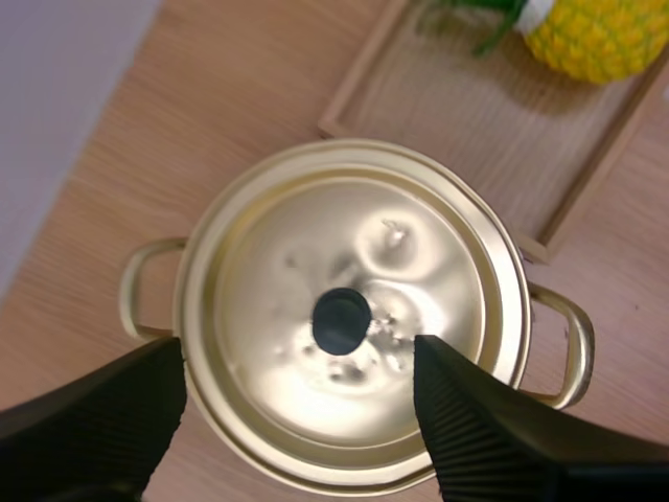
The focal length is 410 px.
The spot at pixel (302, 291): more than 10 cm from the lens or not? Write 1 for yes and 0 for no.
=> 1
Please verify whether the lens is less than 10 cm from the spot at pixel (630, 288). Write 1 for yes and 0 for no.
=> 0
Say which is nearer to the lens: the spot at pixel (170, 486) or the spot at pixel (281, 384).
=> The spot at pixel (281, 384).
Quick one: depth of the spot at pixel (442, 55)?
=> 25.3 cm.
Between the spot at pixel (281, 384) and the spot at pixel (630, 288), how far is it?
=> 22.0 cm.
